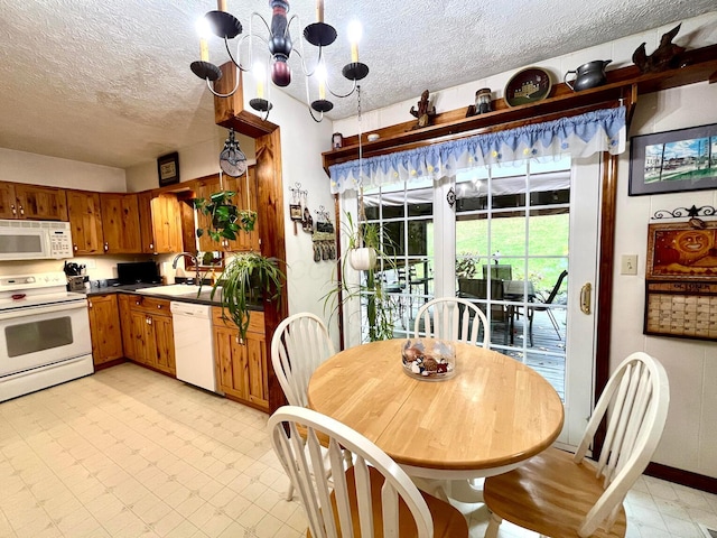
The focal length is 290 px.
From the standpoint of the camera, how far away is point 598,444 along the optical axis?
5.94 feet

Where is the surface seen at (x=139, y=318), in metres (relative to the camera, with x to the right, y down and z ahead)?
(-2.47, 0.56, 3.26)

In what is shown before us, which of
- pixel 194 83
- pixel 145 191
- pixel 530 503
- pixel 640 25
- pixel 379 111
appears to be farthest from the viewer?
pixel 145 191

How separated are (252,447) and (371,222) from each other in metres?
1.94

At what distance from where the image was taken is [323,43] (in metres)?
0.89

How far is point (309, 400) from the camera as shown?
111 centimetres

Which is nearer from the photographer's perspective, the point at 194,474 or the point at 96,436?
the point at 194,474

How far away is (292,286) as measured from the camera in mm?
2203

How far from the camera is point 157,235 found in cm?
360

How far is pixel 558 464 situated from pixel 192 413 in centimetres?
261

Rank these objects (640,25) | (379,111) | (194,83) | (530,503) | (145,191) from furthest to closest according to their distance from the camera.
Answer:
(145,191)
(379,111)
(194,83)
(640,25)
(530,503)

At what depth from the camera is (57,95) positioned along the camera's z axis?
205 centimetres

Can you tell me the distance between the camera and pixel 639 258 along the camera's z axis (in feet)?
5.50

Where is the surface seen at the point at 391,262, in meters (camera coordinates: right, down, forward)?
(0.26, -0.05, 2.30)

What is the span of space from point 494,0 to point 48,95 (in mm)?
2920

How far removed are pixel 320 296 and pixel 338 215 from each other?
29.5 inches

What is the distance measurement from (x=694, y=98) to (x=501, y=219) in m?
1.07

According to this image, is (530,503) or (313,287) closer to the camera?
(530,503)

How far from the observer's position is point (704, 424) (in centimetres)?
158

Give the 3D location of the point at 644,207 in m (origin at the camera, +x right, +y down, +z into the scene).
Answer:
(1.63, -0.35, 1.65)

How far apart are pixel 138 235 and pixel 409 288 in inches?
140

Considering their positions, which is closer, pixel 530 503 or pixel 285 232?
pixel 530 503

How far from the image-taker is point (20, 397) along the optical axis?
107 inches
